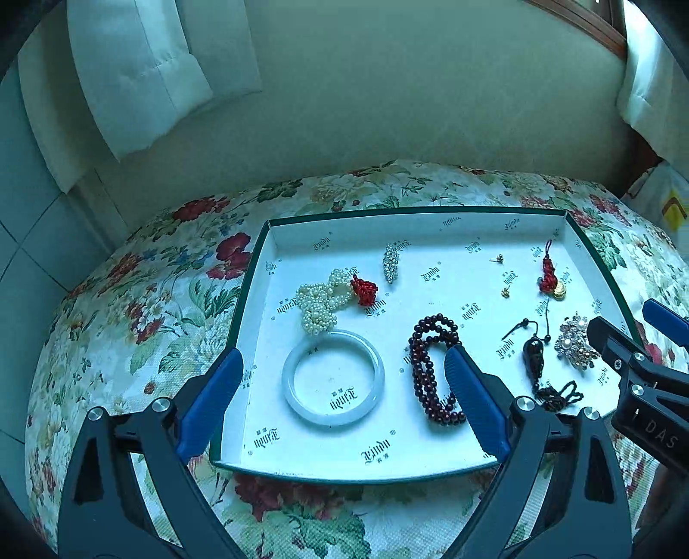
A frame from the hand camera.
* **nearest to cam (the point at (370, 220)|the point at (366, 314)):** the point at (366, 314)
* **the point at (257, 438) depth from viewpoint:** 148 millimeters
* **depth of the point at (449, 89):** 332 millimeters
